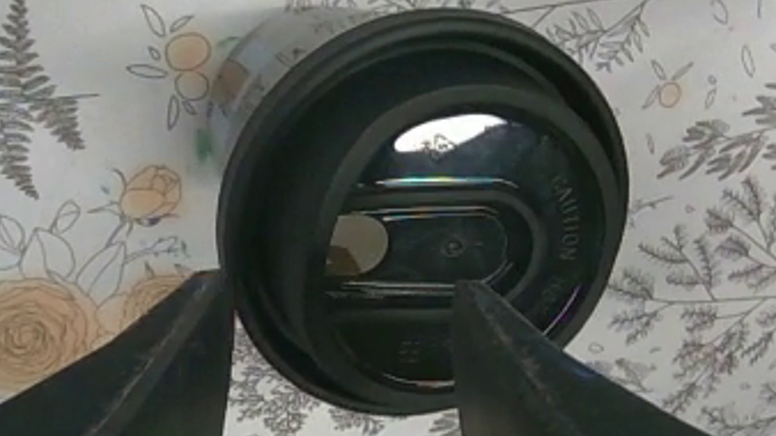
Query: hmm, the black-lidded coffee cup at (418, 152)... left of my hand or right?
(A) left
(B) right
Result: B
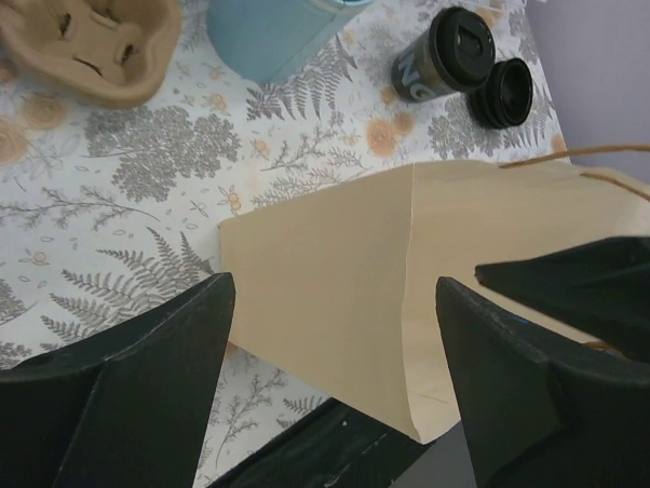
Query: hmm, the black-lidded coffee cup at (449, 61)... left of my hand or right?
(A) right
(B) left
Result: A
